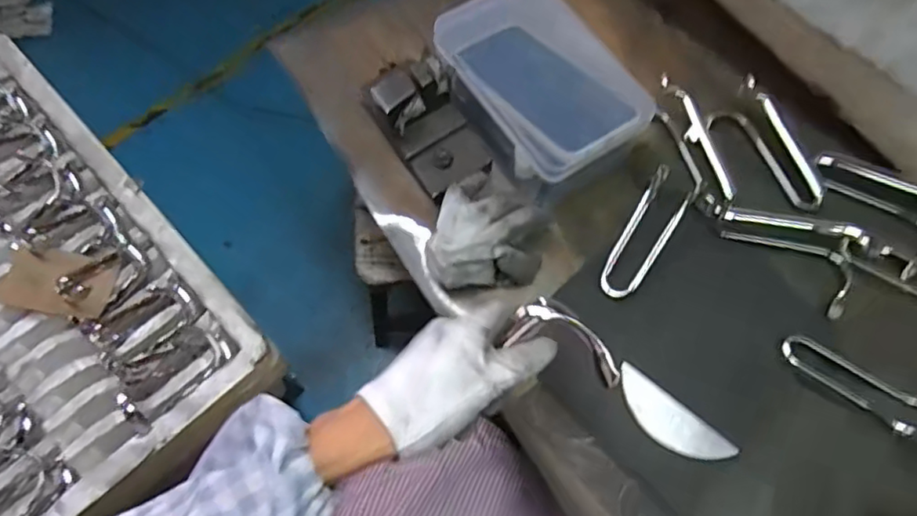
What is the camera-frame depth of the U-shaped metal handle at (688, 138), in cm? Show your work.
Edges: (661, 74), (724, 214)
True span parallel to the image plane ≈ 13.3 cm
Span in pixels = √((724 - 661)² + (214 - 74)²) = 154 px
Focal length ≈ 620 px
Depth = focal length × true span / span in pixels = 620 × 13.3 / 154 = 53.5 cm
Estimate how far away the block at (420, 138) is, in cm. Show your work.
Edges: (391, 66), (465, 178)
True span parallel to the image plane ≈ 11.4 cm
Span in pixels = √((465 - 391)² + (178 - 66)²) = 134 px
Depth = focal length × true span / span in pixels = 620 × 11.4 / 134 = 52.7 cm
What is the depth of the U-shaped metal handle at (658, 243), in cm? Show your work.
Edges: (669, 169), (599, 286)
True span parallel to the image plane ≈ 10.8 cm
Span in pixels = √((669 - 599)² + (286 - 169)²) = 136 px
Depth = focal length × true span / span in pixels = 620 × 10.8 / 136 = 49.2 cm
